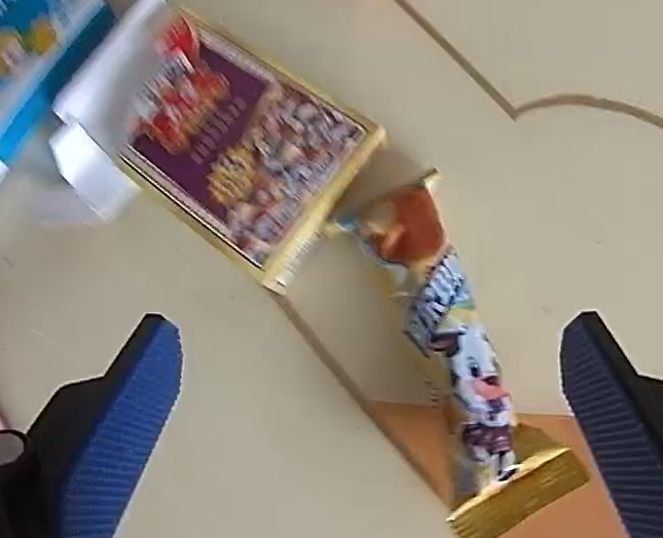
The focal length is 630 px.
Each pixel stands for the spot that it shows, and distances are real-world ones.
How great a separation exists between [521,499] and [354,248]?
3.72 inches

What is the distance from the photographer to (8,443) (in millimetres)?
80

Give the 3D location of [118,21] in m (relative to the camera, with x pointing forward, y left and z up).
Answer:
(0.233, 0.089, 0.098)

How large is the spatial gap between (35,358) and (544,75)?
211 mm

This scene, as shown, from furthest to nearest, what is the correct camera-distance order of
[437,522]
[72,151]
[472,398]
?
1. [72,151]
2. [437,522]
3. [472,398]

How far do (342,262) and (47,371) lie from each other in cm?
11.6

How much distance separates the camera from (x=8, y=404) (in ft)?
0.706

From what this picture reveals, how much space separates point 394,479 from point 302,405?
0.123ft

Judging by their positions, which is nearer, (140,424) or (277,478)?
(140,424)

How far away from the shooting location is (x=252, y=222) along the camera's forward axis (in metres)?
0.189

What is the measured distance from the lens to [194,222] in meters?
0.192

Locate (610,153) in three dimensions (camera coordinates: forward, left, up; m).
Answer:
(0.196, -0.094, 0.037)

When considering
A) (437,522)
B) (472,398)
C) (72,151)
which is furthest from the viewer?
(72,151)

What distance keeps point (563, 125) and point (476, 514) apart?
129mm

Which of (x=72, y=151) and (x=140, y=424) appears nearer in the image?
(x=140, y=424)

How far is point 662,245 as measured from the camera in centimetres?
18.9

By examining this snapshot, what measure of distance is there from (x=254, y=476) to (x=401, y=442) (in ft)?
0.160

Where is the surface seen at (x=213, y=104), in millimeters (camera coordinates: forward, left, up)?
(197, 39, 52)

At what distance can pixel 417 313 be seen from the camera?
0.567ft

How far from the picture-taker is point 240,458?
0.200 meters

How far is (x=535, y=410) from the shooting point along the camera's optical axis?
189mm

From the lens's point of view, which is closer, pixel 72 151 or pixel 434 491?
pixel 434 491

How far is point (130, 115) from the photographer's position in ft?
0.661
